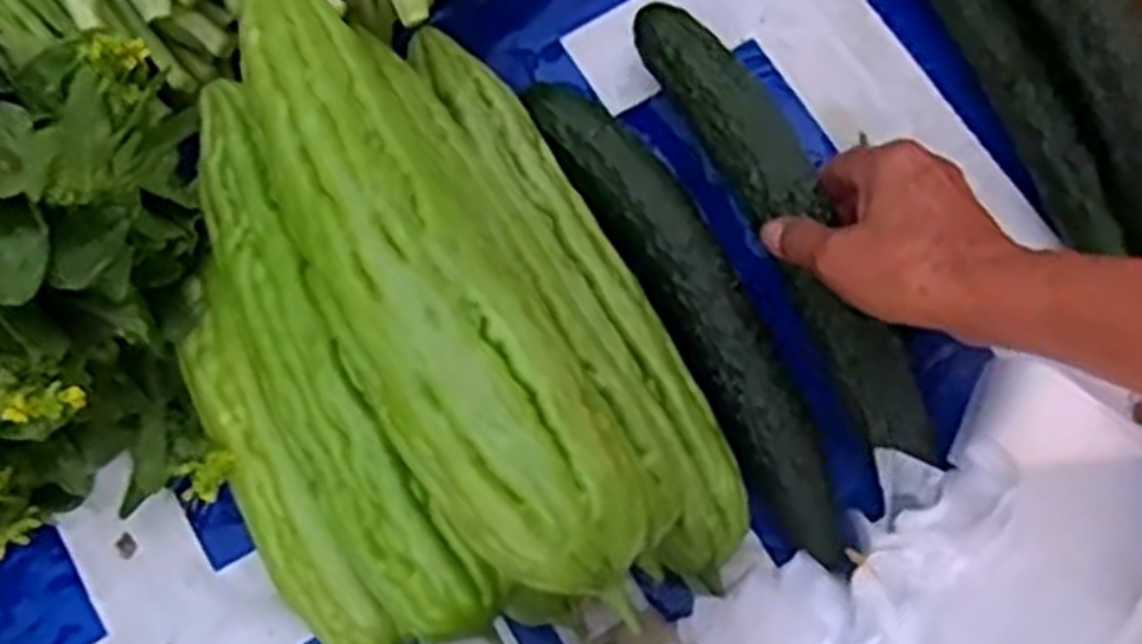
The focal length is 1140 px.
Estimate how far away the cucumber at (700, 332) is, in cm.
55.9
